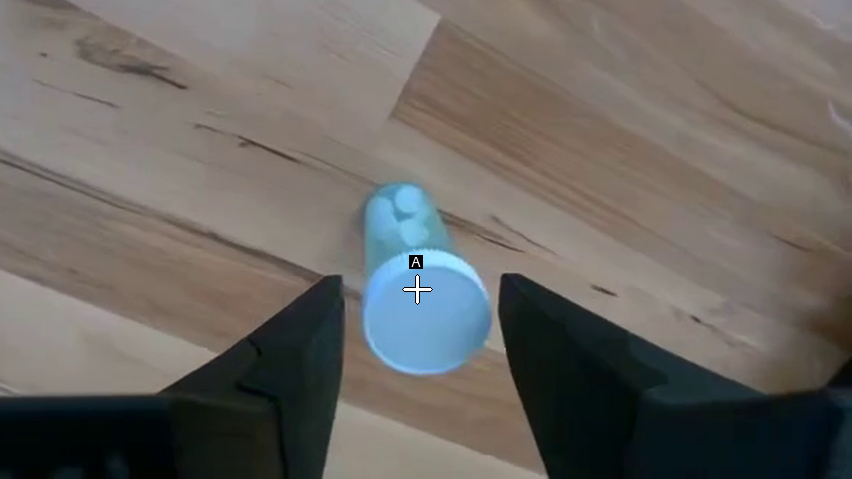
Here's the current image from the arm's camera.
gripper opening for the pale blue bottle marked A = 0.023 m.
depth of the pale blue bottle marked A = 0.094 m.
